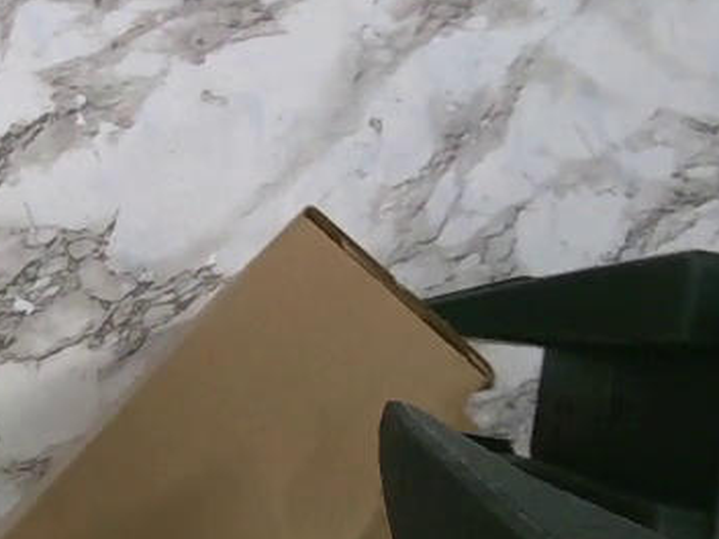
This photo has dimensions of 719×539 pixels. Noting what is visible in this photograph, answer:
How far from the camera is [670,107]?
0.497 m

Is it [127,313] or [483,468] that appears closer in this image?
[483,468]

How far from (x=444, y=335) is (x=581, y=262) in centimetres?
25.3

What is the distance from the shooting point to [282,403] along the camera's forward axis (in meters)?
0.207

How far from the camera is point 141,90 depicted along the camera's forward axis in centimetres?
39.1

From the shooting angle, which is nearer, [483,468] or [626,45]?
[483,468]

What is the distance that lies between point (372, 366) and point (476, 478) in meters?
0.105

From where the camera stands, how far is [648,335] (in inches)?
8.80

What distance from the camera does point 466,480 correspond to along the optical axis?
111mm

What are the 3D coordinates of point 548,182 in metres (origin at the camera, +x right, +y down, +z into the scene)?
(0.089, -0.042, 0.463)

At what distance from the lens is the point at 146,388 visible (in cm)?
20.0

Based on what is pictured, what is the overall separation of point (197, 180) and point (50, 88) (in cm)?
7.7

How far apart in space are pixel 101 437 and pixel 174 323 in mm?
187

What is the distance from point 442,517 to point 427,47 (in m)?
0.359

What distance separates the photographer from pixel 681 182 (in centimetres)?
49.2

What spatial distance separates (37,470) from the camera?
1.141 ft

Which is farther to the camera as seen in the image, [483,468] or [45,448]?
[45,448]

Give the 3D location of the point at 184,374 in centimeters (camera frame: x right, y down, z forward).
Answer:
(-4.1, 2.5, 20.3)

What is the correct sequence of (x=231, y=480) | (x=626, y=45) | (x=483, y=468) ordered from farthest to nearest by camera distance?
(x=626, y=45) > (x=231, y=480) > (x=483, y=468)

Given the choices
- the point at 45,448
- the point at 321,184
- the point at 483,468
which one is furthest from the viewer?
the point at 321,184

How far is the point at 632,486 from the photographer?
0.236m

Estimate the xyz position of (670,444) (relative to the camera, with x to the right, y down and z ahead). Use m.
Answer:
(0.073, 0.042, 0.229)

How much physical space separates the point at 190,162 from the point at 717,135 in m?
0.280
